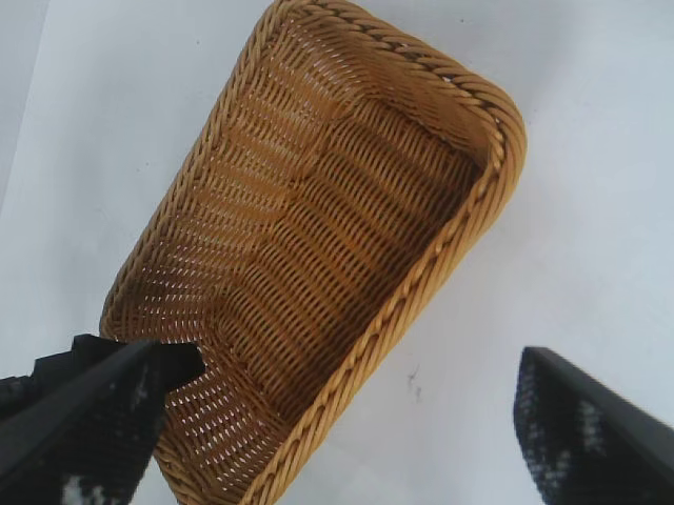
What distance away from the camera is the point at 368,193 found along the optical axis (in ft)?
1.177

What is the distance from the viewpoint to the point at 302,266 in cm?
38.1

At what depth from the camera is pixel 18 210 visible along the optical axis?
0.626m

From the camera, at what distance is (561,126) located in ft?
1.001

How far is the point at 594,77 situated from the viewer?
0.982 ft

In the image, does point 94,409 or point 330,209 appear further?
point 330,209

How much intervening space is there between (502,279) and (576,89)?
113 mm

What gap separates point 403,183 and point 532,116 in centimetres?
8.5

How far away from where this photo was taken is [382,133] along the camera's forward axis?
0.359m

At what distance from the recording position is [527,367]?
11.6 cm

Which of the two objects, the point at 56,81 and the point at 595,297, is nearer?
the point at 595,297

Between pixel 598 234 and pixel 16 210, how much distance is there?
61.4cm

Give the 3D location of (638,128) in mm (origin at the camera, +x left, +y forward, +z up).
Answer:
(-155, 284, 58)

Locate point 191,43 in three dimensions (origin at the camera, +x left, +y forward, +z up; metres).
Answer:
(0.137, 0.498, 0.181)

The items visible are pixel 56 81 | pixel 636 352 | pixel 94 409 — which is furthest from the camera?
pixel 56 81

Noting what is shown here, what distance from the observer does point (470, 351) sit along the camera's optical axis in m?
0.314

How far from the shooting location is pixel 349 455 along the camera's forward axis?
34.7cm

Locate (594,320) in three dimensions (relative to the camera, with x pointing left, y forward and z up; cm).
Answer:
(-13.1, 28.1, -4.1)

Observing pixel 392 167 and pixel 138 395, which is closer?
pixel 138 395

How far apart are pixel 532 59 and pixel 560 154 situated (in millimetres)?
62

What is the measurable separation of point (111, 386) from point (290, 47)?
286 mm

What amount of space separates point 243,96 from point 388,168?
4.03 inches

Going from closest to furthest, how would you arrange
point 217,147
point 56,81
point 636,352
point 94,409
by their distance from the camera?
point 94,409, point 636,352, point 217,147, point 56,81
